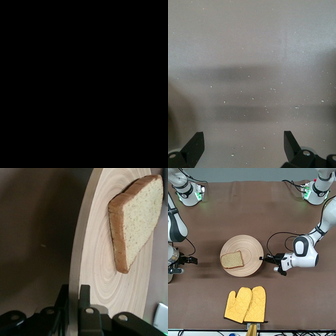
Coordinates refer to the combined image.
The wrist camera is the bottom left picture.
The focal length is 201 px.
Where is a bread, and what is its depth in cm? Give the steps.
Pixel: (138, 222)
Edge pixels: (135, 180), (135, 258)
Apparent size = 258 - 180 = 78 px
Actual size ≈ 11.5 cm
Depth = focal length × actual size / apparent size = 201 × 11.5 / 78 = 29.6 cm
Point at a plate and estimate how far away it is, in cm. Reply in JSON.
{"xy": [96, 231], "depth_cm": 21.4}
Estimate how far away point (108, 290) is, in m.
0.27
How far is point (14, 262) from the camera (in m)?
0.19
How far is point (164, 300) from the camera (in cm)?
96.6
